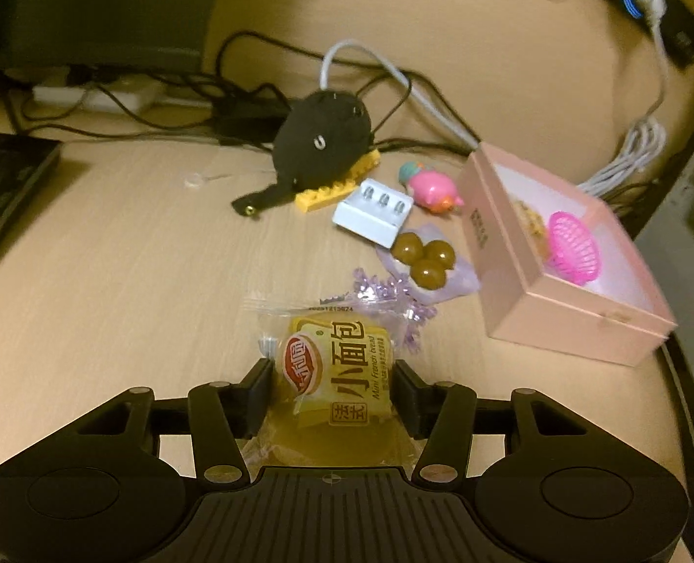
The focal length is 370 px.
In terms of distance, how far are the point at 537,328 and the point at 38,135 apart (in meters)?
0.487

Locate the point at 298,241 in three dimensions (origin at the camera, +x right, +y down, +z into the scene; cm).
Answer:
(-3.4, -2.8, 25.4)

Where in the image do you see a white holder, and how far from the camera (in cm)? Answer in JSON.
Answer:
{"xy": [373, 212], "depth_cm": 25.9}

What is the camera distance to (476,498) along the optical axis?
52mm

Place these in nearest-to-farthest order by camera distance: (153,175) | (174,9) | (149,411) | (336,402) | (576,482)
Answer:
(576,482), (149,411), (336,402), (174,9), (153,175)

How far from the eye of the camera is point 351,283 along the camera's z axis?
24.1cm

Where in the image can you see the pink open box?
(554, 270)

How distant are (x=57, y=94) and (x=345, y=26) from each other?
33.8 cm

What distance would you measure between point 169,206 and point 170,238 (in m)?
0.035

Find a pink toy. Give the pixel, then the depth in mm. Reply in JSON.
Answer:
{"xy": [432, 192], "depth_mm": 307}

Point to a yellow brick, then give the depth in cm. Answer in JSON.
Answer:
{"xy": [339, 187], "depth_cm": 29.0}

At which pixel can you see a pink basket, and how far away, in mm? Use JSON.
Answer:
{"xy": [574, 246], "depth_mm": 319}

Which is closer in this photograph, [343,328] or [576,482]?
[576,482]

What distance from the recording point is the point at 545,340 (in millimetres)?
243

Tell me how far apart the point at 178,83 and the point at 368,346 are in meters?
0.379

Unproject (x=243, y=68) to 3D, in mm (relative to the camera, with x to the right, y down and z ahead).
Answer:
(-112, -234, 341)

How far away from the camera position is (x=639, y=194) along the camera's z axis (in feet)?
1.227

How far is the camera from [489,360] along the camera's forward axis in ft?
0.754

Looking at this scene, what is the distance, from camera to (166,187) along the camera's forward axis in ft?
0.830

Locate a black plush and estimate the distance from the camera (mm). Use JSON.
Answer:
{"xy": [324, 138], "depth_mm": 248}

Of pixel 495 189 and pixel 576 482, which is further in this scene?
pixel 495 189

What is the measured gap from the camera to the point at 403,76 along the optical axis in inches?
13.19

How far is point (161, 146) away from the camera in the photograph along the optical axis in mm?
287
